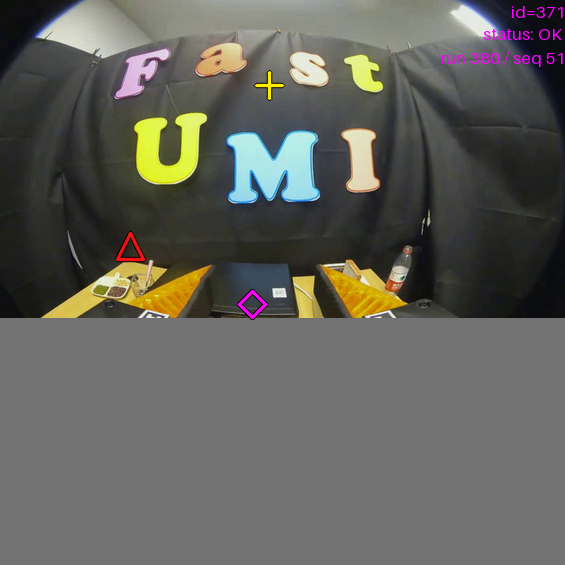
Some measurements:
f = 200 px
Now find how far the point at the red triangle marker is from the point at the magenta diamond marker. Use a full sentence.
The real-world distance between the point at the magenta diamond marker and the point at the red triangle marker is approximately 72.4 centimetres.
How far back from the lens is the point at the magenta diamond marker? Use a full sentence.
From the lens, the point at the magenta diamond marker is about 28.3 centimetres away.
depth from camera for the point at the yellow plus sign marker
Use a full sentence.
In this image, the depth of the point at the yellow plus sign marker is roughly 80.7 centimetres.
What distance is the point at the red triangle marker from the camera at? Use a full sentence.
The depth of the point at the red triangle marker is 61.8 centimetres.
